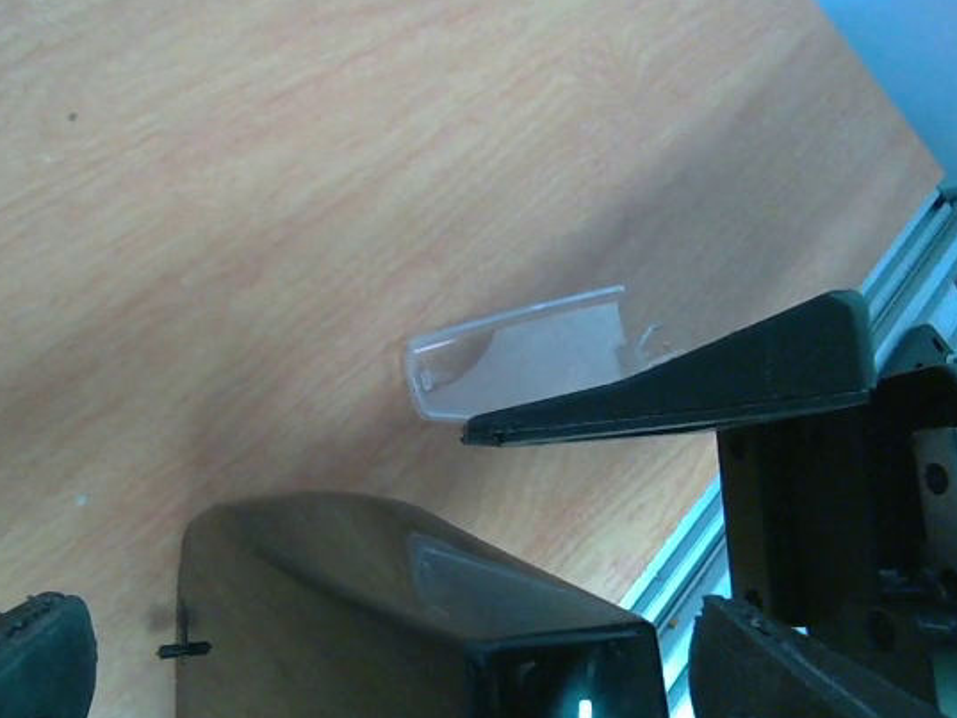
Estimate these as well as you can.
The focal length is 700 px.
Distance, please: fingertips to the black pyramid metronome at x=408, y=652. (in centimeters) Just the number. 3.4
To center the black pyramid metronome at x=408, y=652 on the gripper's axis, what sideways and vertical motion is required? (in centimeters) 0.3 to the right, 2.6 down
